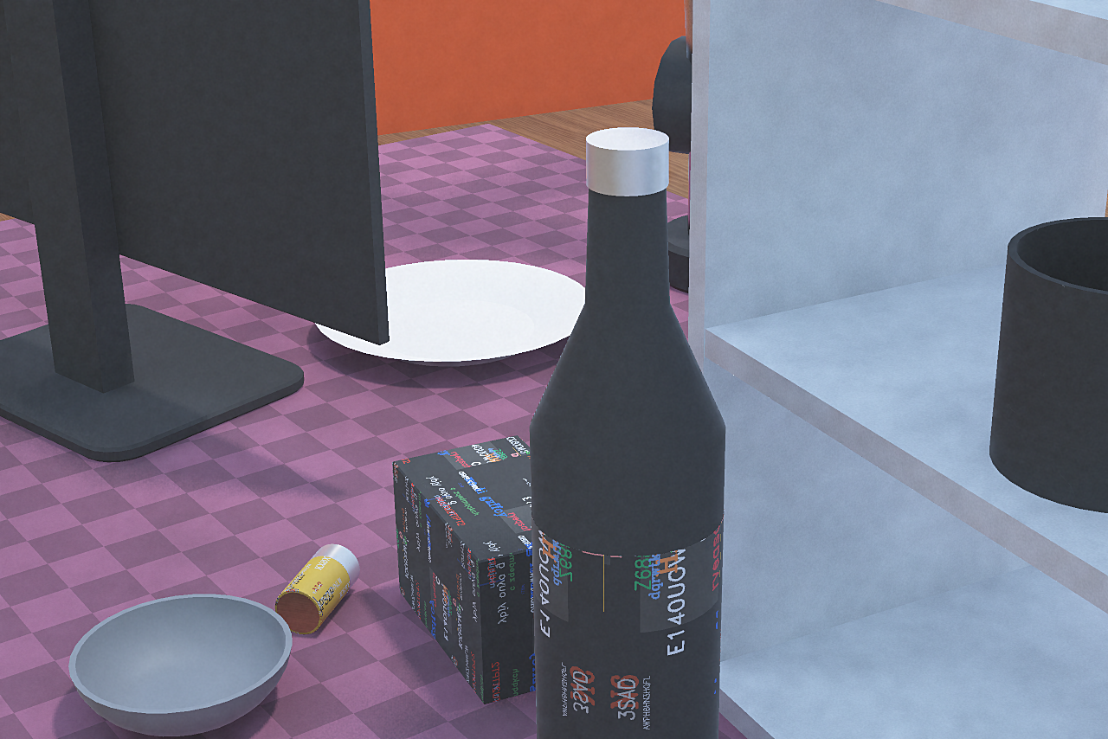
Of the box near [472, 559] and the plate near [471, 311], the camera is closer to the box.
The vector from the box near [472, 559] to the bottle near [627, 484] has a length of 181 mm.
From where the picture was taken, the bowl near [181, 663] is about 860 mm away.
The depth of the bottle near [627, 484] is 644 mm.
Relative to the camera, pixel [191, 388] sits at a depth of 1156 mm.
When pixel [57, 93] and pixel [1068, 645] are compared by distance to the camera, the closer is pixel [1068, 645].
When pixel [866, 106] and pixel [645, 527] are compared by distance to the camera, the closer is pixel [645, 527].
